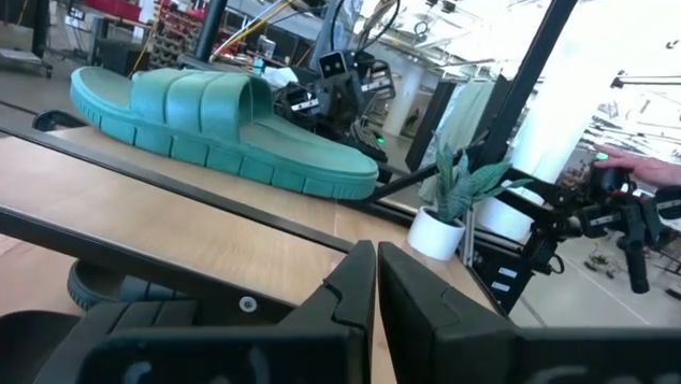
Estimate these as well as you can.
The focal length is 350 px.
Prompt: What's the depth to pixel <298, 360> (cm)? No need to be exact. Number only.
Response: 4

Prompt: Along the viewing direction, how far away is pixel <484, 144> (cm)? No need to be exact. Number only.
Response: 76

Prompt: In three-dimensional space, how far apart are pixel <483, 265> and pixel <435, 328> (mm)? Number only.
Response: 850

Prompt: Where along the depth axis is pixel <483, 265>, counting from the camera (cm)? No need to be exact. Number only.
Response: 83

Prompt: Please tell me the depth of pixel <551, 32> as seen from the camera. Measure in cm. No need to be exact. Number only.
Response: 66

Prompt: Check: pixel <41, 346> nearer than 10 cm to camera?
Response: No.

